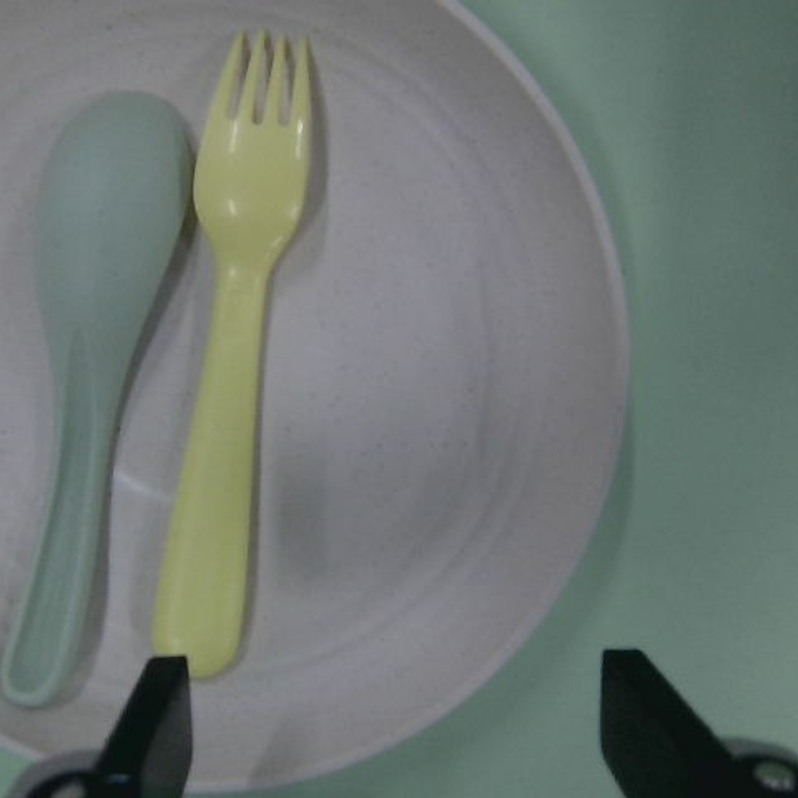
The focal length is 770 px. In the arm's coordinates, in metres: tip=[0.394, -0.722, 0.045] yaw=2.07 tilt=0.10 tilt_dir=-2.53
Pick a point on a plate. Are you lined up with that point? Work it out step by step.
Plate: pixel (448, 353)
Spot straight below the gripper: (384, 626)
Error right in the picture ≈ 0.017 m
Error up in the picture ≈ 0.069 m
Picture right, in the arm's axes = (cos(yaw), sin(yaw)) = (cos(2.07), sin(2.07)) = (-0.479, 0.878)
Picture up, in the arm's axes = (-sin(yaw), cos(yaw)) = (-0.878, -0.479)
Move = error right × picture right + error up × picture up = 0.017 × (-0.479, 0.878) + 0.069 × (-0.878, -0.479) = (-0.069, -0.018) m
Target = tip + move = (0.394, -0.722) + (-0.069, -0.018) = (0.325, -0.740) m
Distance to move = √((-0.069)² + (-0.018)²) = 0.071 m
Lined up (within 0.02 m)? 0.071 ≥ 0.02, so no
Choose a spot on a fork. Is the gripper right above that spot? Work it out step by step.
Fork: pixel (251, 170)
Spot straight below the gripper: (384, 626)
Error right in the picture ≈ -0.029 m
Error up in the picture ≈ 0.112 m
Picture right, in the arm's axes = (cos(yaw), sin(yaw)) = (cos(2.07), sin(2.07)) = (-0.479, 0.878)
Picture up, in the arm's axes = (-sin(yaw), cos(yaw)) = (-0.878, -0.479)
Move = error right × picture right + error up × picture up = -0.029 × (-0.479, 0.878) + 0.112 × (-0.878, -0.479) = (-0.084, -0.079) m
Target = tip + move = (0.394, -0.722) + (-0.084, -0.079) = (0.310, -0.801) m
Distance to move = √((-0.084)² + (-0.079)²) = 0.115 m
Lined up (within 0.02 m)? 0.115 ≥ 0.02, so no
